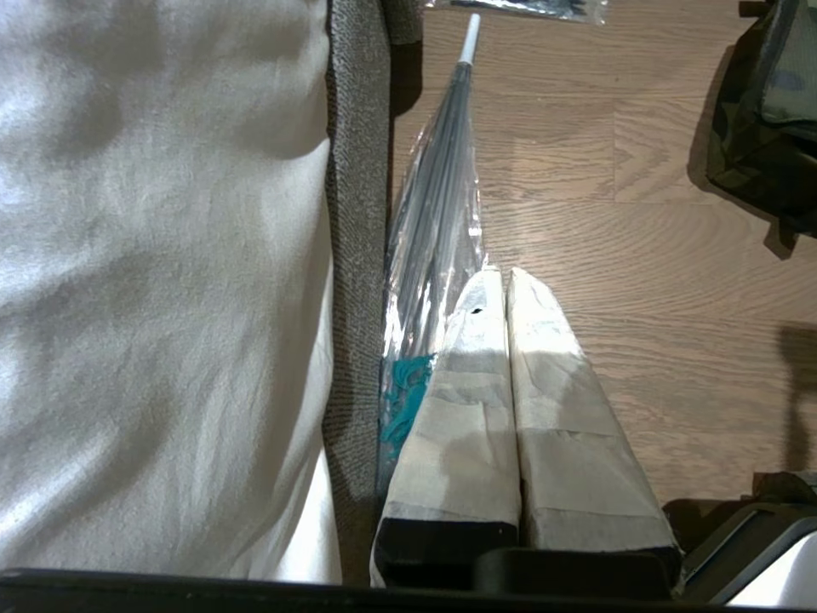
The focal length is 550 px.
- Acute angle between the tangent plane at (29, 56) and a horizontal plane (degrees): 82
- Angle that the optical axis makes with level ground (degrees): 80
